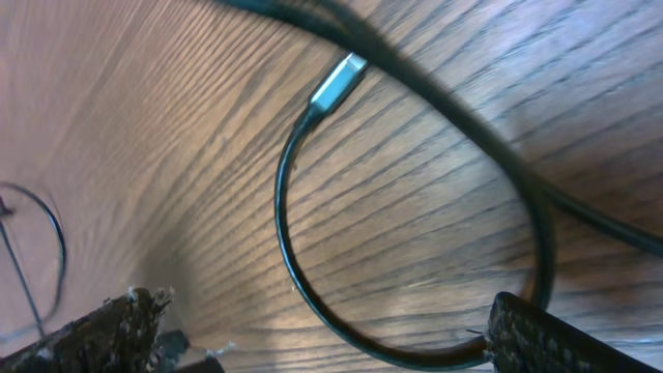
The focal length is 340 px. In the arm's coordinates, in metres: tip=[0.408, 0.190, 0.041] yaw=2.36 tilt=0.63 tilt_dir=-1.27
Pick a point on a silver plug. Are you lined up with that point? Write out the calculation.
Silver plug: at (337, 84)
Where the gripper would land if lowered straight down: (395, 255)
Error right in the image ≈ -0.024 m
Error up in the image ≈ 0.069 m
Image right, in the arm's axes = (cos(yaw), sin(yaw)) = (cos(2.36), sin(2.36)) = (-0.710, 0.704)
Image up, in the arm's axes = (-sin(yaw), cos(yaw)) = (-0.704, -0.710)
Move = error right × image right + error up × image up = -0.024 × (-0.710, 0.704) + 0.069 × (-0.704, -0.710) = (-0.032, -0.066) m
Target = tip + move = (0.408, 0.190) + (-0.032, -0.066) = (0.376, 0.124) m
Length of the move = √((-0.032)² + (-0.066)²) = 0.073 m
Lined up (within 0.02 m)? 0.073 ≥ 0.02, so no
